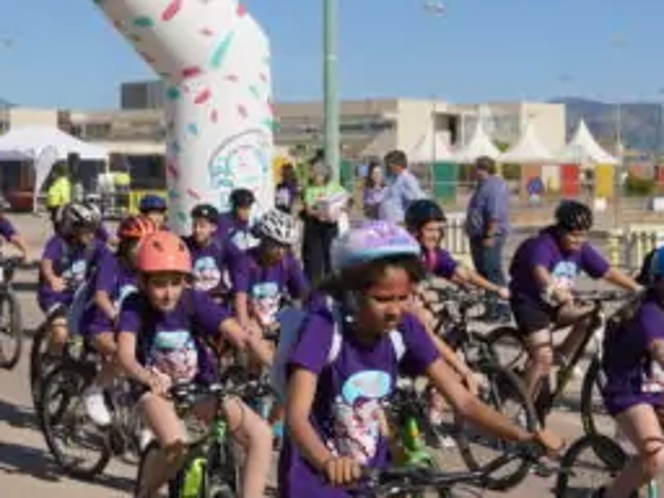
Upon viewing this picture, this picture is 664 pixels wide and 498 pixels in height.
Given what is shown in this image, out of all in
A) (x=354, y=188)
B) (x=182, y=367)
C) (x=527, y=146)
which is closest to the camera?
(x=182, y=367)

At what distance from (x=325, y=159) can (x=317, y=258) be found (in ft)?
5.12

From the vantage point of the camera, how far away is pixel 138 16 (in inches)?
619

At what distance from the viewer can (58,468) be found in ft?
29.3

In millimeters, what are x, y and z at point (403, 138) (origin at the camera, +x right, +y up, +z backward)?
(3935, 6173, -75607)

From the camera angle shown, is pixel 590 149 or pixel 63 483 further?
pixel 590 149

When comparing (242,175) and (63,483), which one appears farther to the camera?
(242,175)

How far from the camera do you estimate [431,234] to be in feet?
33.8

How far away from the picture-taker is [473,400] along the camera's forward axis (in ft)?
14.1

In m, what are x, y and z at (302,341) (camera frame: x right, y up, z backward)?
(-0.10, -0.29, -4.29)

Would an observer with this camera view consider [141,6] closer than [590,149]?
Yes

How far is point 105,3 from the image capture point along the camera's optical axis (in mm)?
15841

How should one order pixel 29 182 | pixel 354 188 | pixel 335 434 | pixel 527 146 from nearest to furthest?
pixel 335 434 < pixel 354 188 < pixel 527 146 < pixel 29 182

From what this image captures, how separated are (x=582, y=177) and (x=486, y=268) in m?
40.1

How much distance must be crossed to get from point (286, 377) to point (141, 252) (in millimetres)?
2329

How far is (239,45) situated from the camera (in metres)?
16.1

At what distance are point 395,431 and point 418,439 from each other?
0.29 ft

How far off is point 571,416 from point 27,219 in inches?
1453

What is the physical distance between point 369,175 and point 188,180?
11.7 ft

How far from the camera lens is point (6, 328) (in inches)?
544

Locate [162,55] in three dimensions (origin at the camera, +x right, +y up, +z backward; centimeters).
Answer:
(-205, 232, -1610)

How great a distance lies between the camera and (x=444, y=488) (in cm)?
375

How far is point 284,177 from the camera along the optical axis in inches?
743
